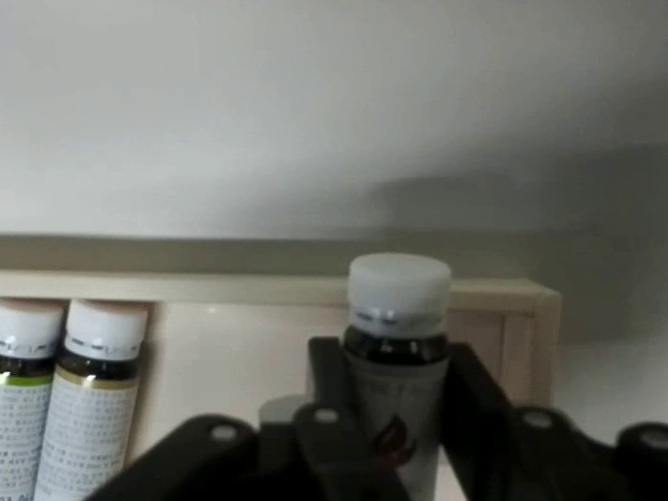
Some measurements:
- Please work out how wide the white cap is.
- 2.2 cm
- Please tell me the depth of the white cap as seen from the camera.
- 15.6 cm
